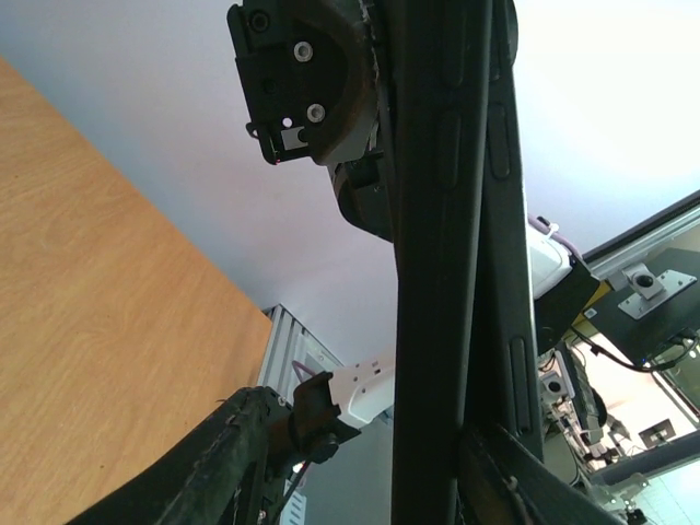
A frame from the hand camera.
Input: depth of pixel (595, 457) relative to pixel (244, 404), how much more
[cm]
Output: Approximately 302.9 cm.
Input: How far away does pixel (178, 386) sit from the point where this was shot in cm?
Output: Pixel (178, 386) sits about 52.2 cm away.
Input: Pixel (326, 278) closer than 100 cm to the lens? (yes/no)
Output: Yes
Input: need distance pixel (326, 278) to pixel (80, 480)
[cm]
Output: 50.6 cm or so.
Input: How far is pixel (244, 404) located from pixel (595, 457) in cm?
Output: Roughly 382.5 cm.
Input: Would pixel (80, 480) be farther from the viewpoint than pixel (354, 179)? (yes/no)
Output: Yes
